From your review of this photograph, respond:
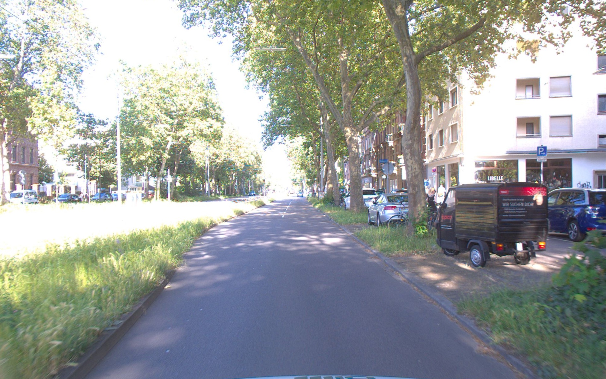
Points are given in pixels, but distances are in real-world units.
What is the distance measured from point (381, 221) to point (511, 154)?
2472 cm

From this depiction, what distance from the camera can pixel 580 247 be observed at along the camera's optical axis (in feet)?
18.0

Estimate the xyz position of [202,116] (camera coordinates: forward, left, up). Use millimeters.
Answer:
(70327, 14515, 9195)

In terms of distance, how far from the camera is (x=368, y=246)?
46.1 feet

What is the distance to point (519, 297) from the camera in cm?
571

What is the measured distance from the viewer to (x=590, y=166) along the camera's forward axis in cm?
3873

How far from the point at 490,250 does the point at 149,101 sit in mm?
59162

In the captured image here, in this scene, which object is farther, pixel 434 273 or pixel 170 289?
pixel 434 273

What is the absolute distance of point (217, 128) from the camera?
2728 inches

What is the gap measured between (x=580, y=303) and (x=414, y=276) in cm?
419

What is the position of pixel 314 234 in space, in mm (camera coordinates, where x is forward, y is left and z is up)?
(18148, -228, -1645)

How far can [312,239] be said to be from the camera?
16600 mm

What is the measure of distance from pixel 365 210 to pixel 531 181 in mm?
18786

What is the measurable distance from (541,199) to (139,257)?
749 centimetres

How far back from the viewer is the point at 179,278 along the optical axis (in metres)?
8.77

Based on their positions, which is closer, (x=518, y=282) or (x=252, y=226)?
(x=518, y=282)

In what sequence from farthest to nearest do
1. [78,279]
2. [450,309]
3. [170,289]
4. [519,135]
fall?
[519,135] > [170,289] > [78,279] > [450,309]

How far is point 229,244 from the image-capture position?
14.7 meters

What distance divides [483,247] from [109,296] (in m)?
6.73

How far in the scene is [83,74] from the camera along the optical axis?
50011 millimetres

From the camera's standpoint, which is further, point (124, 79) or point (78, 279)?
point (124, 79)

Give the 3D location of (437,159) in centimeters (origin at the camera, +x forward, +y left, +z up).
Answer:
(4694, -1196, 233)

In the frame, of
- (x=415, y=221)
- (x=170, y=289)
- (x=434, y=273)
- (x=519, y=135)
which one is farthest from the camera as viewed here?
(x=519, y=135)
